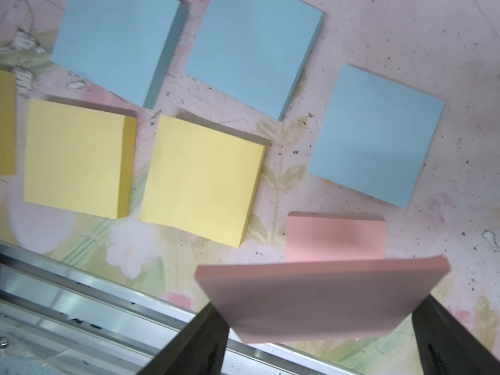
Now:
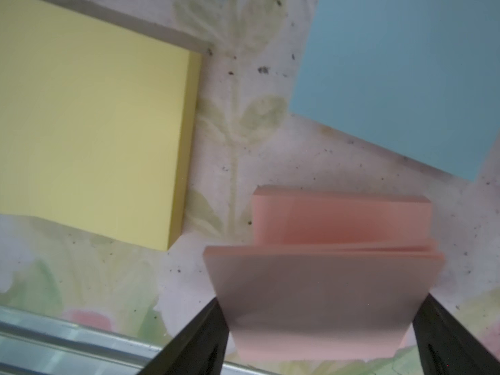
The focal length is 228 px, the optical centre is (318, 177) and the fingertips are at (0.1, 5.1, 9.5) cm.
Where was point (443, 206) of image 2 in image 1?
[395, 225]
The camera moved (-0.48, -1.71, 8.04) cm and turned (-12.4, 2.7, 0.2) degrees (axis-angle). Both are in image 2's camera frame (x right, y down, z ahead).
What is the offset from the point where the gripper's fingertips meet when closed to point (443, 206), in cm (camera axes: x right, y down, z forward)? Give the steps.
In image 1: (395, 225)
Lens distortion: small
Without the rotation = (395, 225) rotated by (12.4, -2.7, -0.2) degrees = (382, 174)
Disparity in x = 382 - 443 = -61 px
Pixels from centre = 382 - 318 = 64 px
Depth = (focal length × move right - pixels from centre × move ahead) / disparity = (228 × (-0.48) - 64 × 8.04) / (-61) = (-109.44 - 514.56) / (-61) = -624 / (-61) = 10.2 cm
Right of the camera = (x - centre x) × depth / focal length = (443 - 318) × 10.2 / 228 = 5.6 cm
Down from the camera = (y - centre y) × depth / focal length = (206 - 177) × 10.2 / 228 = 1.3 cm
Offset = (right, down, depth) - fingertips = (5.6, 1.3, 10.2) - (0.1, 5.1, 9.5) = (5.5, -3.8, 0.7) cm
If I closed now, would that point be between the fingertips? no
